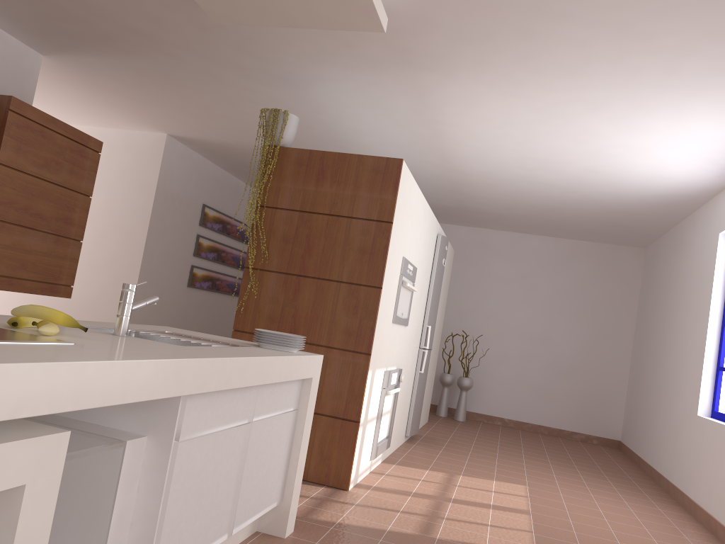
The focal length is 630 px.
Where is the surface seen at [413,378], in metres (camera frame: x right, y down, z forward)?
(0.45, 0.94, 5.57)

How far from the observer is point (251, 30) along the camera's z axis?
3.55m

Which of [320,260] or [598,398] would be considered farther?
[598,398]

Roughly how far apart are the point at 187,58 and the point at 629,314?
20.1ft

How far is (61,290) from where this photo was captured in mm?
4547

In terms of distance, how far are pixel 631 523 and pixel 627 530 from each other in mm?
205

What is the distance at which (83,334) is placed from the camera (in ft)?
6.10

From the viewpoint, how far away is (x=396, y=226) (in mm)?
3904

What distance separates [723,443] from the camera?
4.20 meters

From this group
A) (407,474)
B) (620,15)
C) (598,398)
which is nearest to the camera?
(620,15)

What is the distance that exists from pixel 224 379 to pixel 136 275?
454 cm

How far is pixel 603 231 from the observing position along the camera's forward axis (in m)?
7.32

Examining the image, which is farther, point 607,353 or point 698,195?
point 607,353

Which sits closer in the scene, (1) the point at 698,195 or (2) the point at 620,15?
(2) the point at 620,15

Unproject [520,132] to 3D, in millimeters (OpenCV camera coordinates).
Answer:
(1124, -992, 4479)

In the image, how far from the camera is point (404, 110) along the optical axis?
4.41 m

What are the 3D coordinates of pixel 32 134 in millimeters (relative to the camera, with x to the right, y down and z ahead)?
(-2142, -891, 4082)

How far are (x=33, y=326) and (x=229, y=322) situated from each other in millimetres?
6429

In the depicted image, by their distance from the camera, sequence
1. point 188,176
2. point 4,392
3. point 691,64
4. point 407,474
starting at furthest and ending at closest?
point 188,176 > point 407,474 > point 691,64 > point 4,392

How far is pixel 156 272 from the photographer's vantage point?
6.36m

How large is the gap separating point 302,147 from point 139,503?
4.47 metres

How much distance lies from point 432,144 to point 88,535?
4.10 meters

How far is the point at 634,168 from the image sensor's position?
485 centimetres
